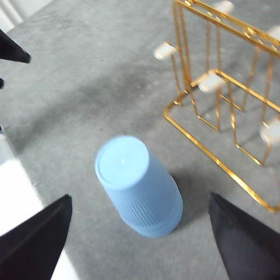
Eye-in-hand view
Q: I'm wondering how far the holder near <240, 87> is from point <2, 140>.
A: 18.2 inches
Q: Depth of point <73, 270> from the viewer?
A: 14.4 inches
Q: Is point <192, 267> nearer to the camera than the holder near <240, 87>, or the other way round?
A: point <192, 267>
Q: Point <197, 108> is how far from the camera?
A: 17.4 inches
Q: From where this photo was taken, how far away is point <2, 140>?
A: 20.8 inches
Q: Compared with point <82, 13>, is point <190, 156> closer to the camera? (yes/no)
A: yes
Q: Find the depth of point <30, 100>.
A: 22.3 inches
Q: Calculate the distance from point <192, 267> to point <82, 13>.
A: 25.2 inches
